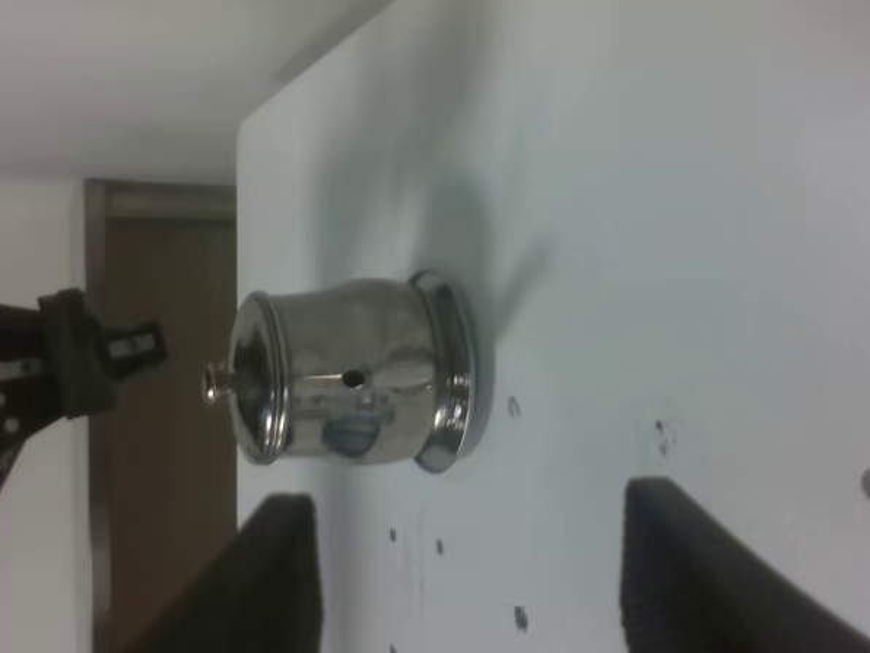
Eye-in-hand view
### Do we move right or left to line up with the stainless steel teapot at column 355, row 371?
Left.

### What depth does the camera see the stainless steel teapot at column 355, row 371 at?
Approximately 0.42 m.

